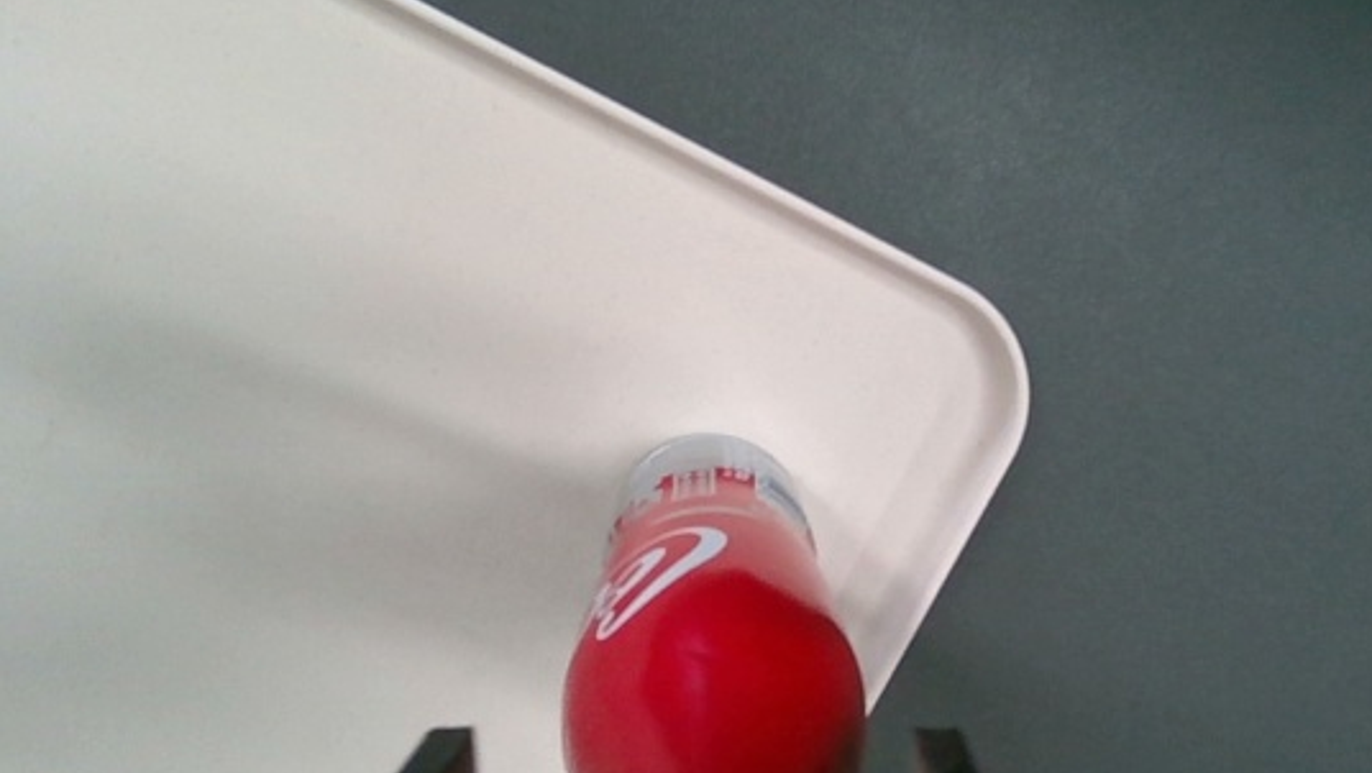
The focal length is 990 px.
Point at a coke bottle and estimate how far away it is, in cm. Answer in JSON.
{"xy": [700, 758], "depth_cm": 12.6}
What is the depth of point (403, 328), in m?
0.262
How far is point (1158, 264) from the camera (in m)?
0.276
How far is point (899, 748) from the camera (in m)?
0.298
